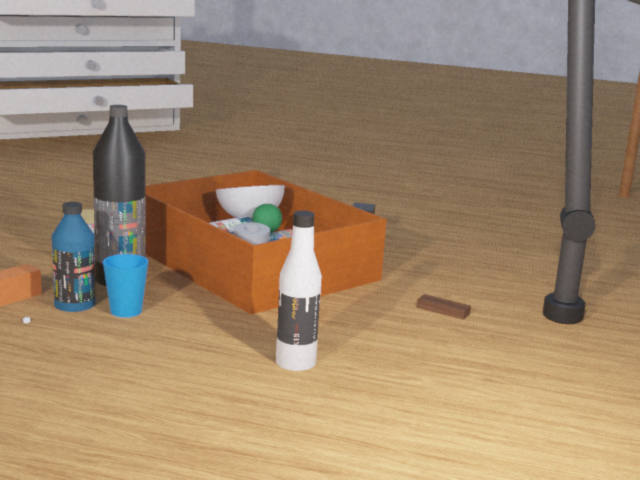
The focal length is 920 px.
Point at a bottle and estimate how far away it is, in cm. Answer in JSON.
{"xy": [73, 261], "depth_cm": 147.1}
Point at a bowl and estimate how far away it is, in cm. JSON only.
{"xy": [248, 199], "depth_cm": 176.6}
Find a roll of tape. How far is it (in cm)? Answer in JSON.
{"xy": [252, 232], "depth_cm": 166.5}
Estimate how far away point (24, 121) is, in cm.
260.9
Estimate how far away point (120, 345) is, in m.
1.391
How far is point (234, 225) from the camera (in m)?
1.745
